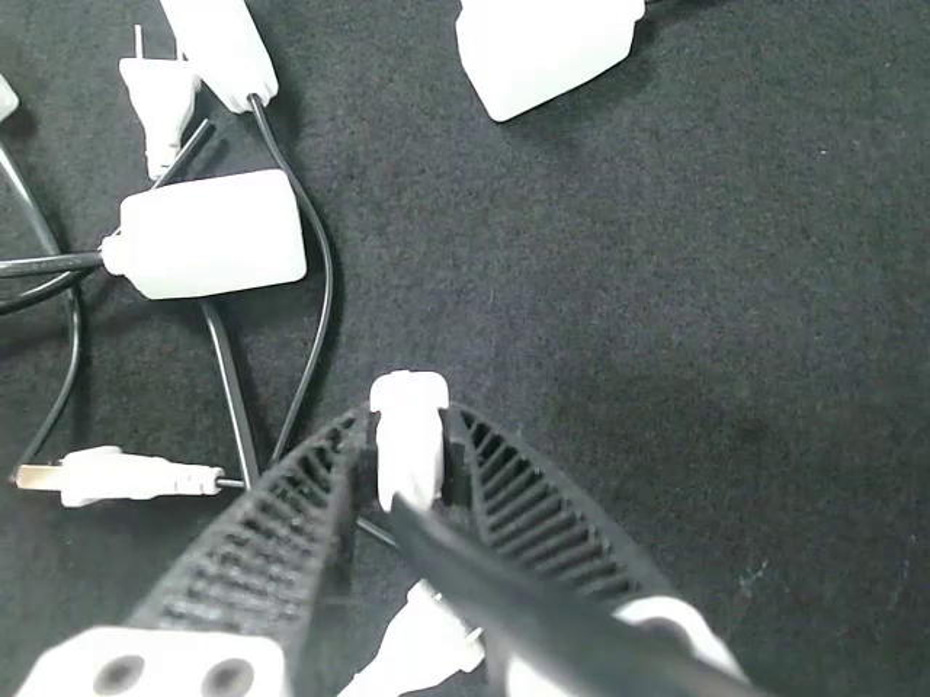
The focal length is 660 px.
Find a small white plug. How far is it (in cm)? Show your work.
Position in the image: (410, 400)
Opposite edges: (377, 442), (442, 437)
Apparent size = √((442 − 377)² + (442 − 437)²) = 65 px
True size ≈ 1.3 cm
Depth = focal length × true size / apparent size = 660 × 1.3 / 65 = 13.2 cm
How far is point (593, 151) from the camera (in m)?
0.20
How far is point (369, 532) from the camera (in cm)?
17.8
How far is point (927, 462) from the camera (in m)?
0.17
